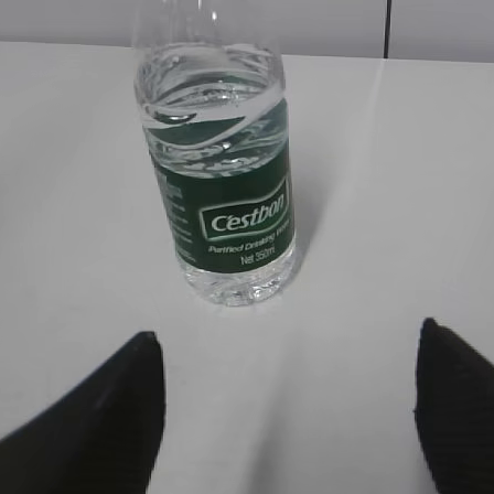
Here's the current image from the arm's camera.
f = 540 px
You point straight at the bottle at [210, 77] after moving 2.7 cm left and 4.6 cm up.
For the fingers to line up with the green label, the hand should shift 2.2 cm left.
The fingertips would draw even with the green label after a forward move of 11.3 cm.
